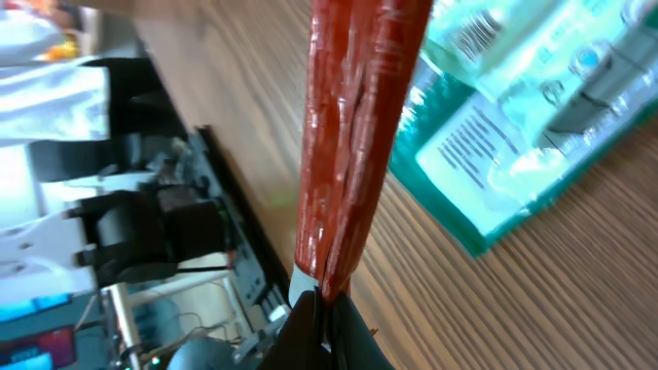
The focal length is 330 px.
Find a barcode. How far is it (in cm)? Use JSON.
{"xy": [474, 39], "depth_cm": 13.5}
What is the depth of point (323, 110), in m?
0.073
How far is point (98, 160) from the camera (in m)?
2.253
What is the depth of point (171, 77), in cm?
56.1
